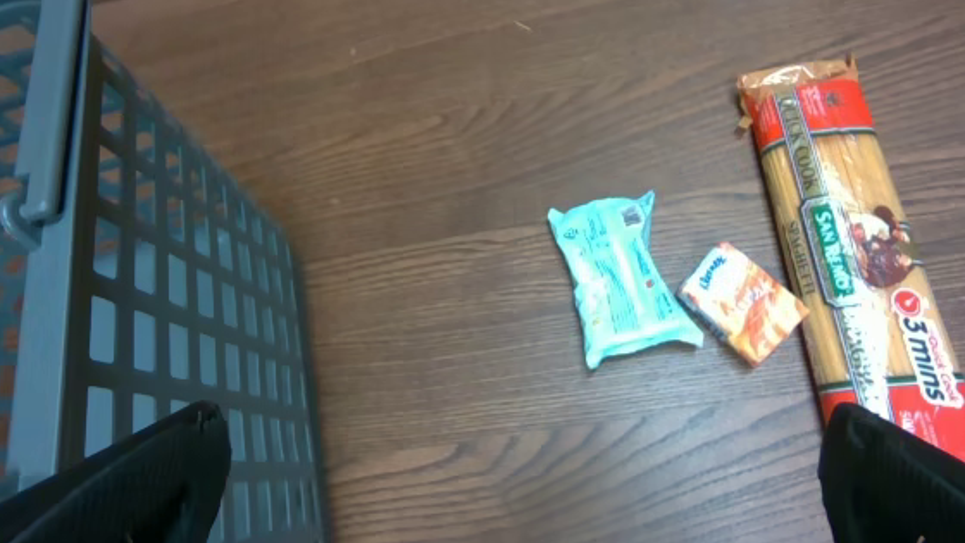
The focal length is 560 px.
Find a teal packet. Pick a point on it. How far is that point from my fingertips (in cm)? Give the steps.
Where the fingertips would meet: pixel (510, 433), depth: about 9.5 cm
Teal packet: pixel (635, 318), depth: about 39.1 cm
Forward = object depth - fingertip depth = 39.1 - 9.5 = 29.6 cm
Right of the fingertips: about 8.4 cm
Down from the fingertips: about 2.4 cm
Straight-line distance = sqrt(forward^2 + right^2 + down^2) = sqrt(29.6^2 + 8.4^2 + 2.4^2) = 30.9 cm
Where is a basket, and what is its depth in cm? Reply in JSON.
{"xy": [131, 283], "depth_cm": 23.9}
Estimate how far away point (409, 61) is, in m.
0.55
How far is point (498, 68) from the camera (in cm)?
52.5
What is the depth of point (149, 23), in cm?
62.6
